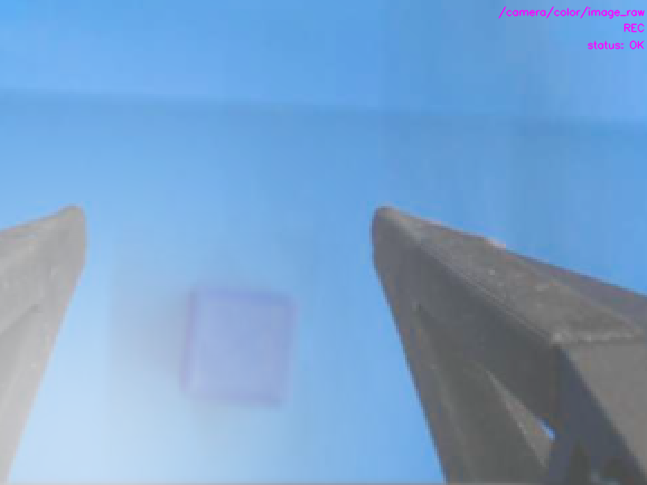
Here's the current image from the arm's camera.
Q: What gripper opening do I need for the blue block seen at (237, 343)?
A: 44 mm
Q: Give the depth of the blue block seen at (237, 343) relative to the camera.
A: 309 mm
